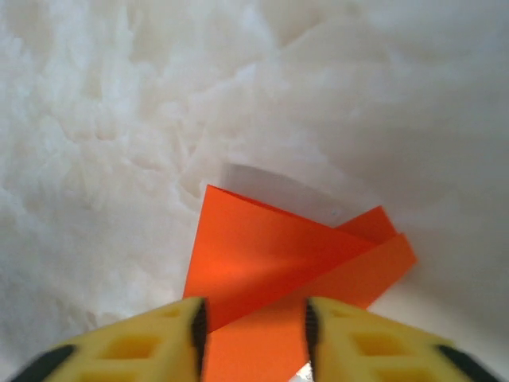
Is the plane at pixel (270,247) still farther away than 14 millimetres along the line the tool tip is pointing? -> Yes
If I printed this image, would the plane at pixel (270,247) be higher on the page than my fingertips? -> Yes
